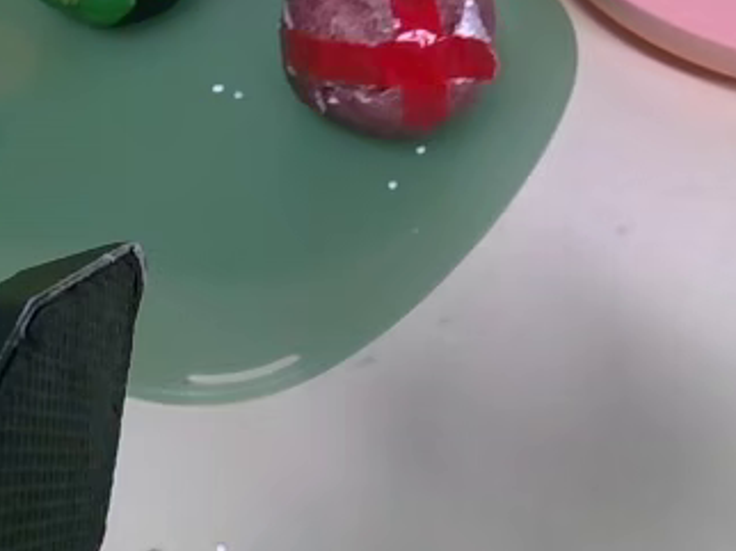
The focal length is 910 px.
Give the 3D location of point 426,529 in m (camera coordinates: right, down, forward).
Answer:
(0.012, 0.053, 0.195)

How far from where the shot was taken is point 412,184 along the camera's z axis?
0.818 feet

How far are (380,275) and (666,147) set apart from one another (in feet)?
0.32

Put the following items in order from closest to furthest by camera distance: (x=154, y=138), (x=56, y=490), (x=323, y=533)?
(x=56, y=490) < (x=323, y=533) < (x=154, y=138)

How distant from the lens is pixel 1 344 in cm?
7.1

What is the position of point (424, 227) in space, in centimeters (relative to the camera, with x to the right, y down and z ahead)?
(1.5, -1.3, 24.0)

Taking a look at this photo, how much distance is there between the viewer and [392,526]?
0.639ft

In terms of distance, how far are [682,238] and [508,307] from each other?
55mm

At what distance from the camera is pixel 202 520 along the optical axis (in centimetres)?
19.4

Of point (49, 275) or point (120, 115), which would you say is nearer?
point (49, 275)

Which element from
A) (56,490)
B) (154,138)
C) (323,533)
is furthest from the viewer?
(154,138)

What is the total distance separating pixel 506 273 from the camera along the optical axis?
23.4 centimetres

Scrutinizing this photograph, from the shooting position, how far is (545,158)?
25.8cm

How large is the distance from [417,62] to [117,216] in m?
0.09

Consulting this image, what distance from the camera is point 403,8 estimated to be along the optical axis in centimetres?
22.4

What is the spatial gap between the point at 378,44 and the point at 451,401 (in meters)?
0.09

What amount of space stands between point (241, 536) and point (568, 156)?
139 millimetres

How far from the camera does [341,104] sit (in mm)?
243

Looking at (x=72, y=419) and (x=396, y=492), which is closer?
(x=72, y=419)

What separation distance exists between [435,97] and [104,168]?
9.4 cm

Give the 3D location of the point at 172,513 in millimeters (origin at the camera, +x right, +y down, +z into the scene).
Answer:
(-41, 50, 194)

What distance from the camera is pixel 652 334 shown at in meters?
0.23

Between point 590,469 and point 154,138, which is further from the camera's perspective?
point 154,138
